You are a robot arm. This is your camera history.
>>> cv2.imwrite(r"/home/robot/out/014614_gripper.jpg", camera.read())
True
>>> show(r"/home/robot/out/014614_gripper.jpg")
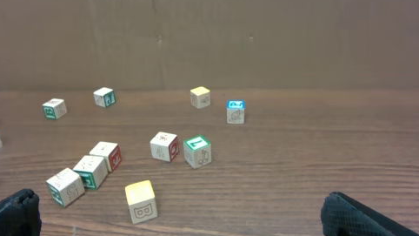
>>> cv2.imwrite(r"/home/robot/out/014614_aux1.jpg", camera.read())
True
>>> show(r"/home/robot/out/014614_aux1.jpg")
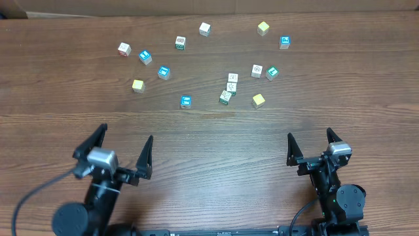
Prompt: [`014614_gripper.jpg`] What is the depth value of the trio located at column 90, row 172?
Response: The camera is separated from the trio located at column 90, row 172 by 13.8 inches.

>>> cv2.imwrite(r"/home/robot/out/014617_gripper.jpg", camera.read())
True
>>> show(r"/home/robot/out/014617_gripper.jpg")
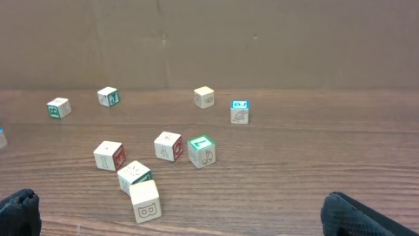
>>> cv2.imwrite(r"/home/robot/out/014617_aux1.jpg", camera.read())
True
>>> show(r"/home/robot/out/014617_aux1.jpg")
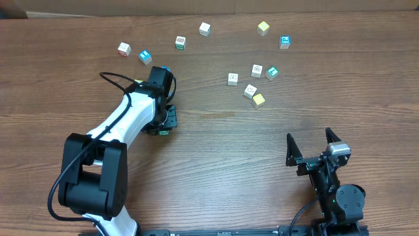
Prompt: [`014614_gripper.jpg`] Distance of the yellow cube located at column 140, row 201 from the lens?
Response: The distance between the lens and the yellow cube located at column 140, row 201 is 12.0 inches.

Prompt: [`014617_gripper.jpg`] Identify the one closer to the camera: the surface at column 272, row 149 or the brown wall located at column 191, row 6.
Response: Between the brown wall located at column 191, row 6 and the surface at column 272, row 149, the nearer to the camera turns out to be the surface at column 272, row 149.

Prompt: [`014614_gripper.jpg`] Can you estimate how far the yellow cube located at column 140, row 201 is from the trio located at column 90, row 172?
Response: The 3D distance between the trio located at column 90, row 172 and the yellow cube located at column 140, row 201 comes to 3.6 inches.

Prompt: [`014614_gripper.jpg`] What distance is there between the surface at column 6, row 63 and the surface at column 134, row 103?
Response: In the real scene, the surface at column 6, row 63 and the surface at column 134, row 103 are separated by 14.7 inches, point to point.

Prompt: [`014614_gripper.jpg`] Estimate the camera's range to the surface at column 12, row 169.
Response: The depth of the surface at column 12, row 169 is 16.0 inches.

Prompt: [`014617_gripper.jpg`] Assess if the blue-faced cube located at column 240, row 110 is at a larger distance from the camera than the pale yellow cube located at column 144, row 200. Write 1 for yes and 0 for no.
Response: 1

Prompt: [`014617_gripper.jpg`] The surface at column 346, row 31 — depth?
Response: The camera is separated from the surface at column 346, row 31 by 21.6 inches.

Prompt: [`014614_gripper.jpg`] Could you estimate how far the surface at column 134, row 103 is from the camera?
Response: Measured from the camera, the surface at column 134, row 103 is 23.1 inches away.

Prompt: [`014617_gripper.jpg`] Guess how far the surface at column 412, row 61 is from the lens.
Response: Measured from the camera, the surface at column 412, row 61 is 22.3 inches away.

